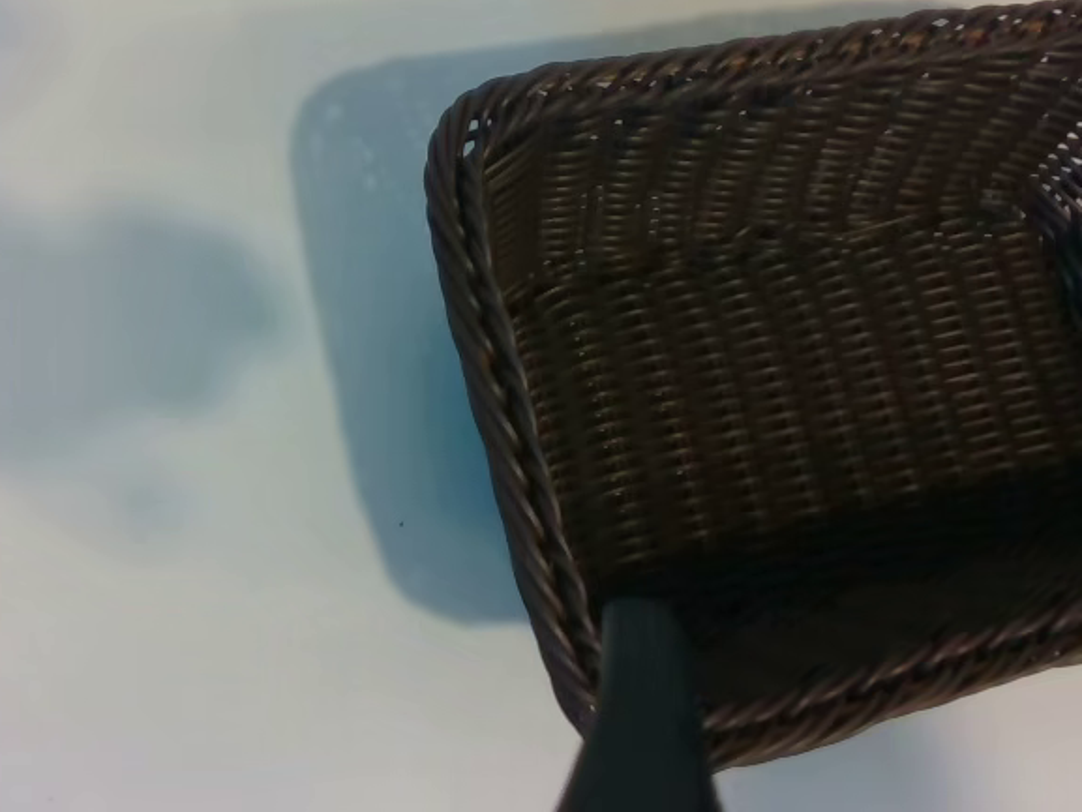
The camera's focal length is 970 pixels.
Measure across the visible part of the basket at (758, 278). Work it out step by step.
Real span ≈ 19.9 cm
Edges: (745, 39), (843, 735)
Span in pixels = √((843 − 745)² + (735 − 39)²) = 703 px
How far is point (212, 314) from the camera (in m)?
0.334
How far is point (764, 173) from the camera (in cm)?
34.3
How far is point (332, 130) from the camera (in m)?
0.361
